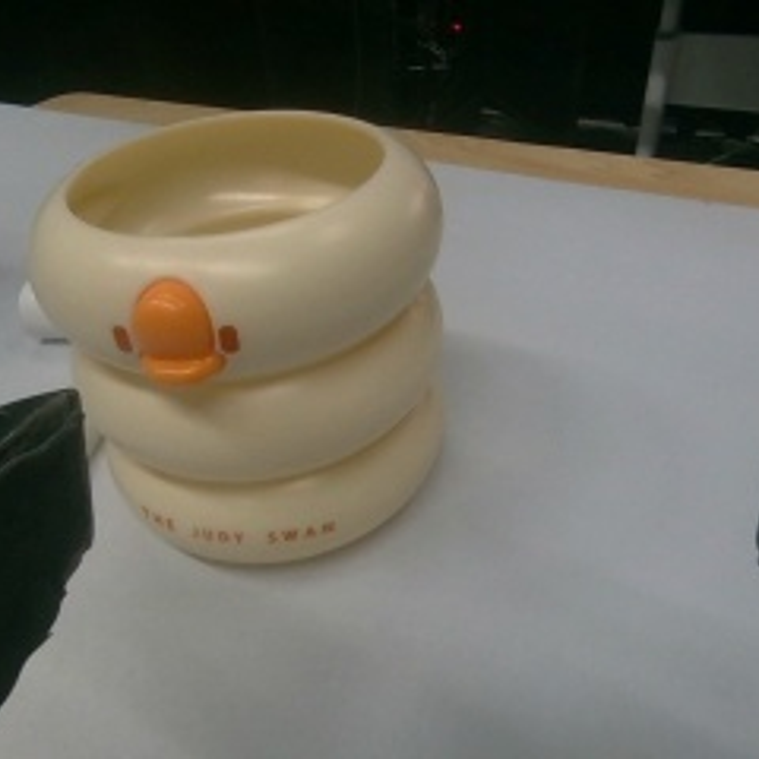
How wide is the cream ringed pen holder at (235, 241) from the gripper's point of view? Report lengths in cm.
It's about 9 cm across.

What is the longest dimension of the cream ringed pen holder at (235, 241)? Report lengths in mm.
around 127 mm

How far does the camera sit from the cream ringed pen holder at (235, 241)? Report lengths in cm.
It's 14 cm away.

